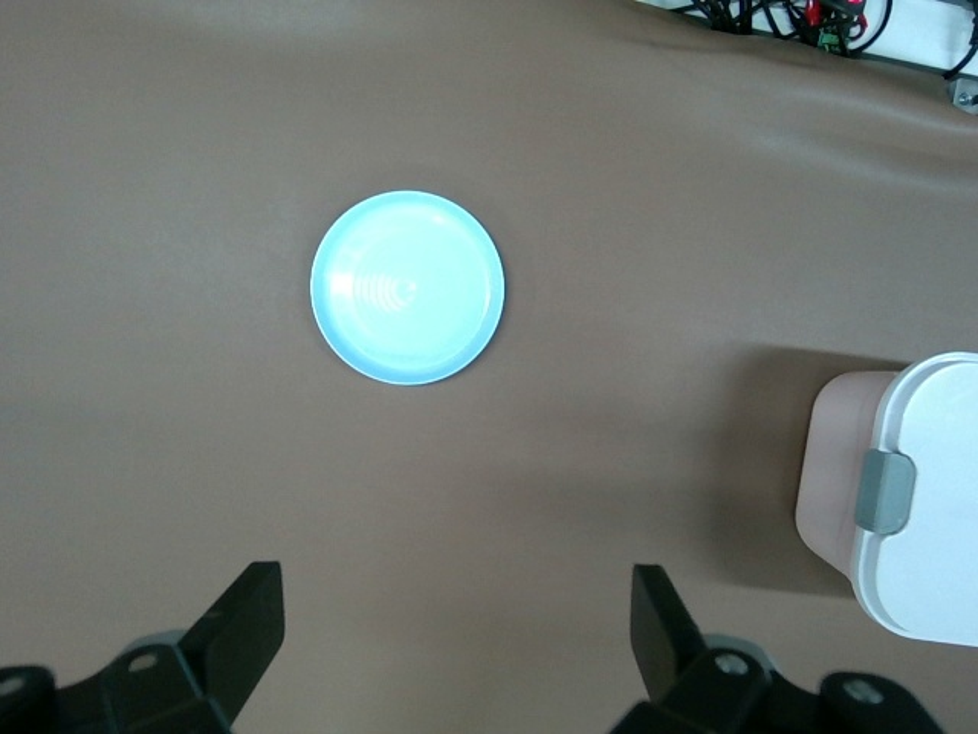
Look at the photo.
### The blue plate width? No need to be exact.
18 cm

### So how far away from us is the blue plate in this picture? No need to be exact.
58 cm

